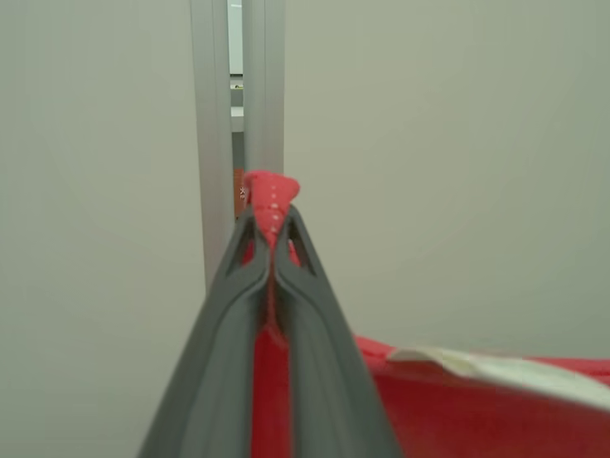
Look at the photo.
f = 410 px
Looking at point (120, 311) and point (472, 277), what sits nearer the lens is point (120, 311).
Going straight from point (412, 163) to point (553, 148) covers 19 centimeters.
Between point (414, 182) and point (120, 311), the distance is 32 centimeters.
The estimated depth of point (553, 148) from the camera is 50 centimeters.
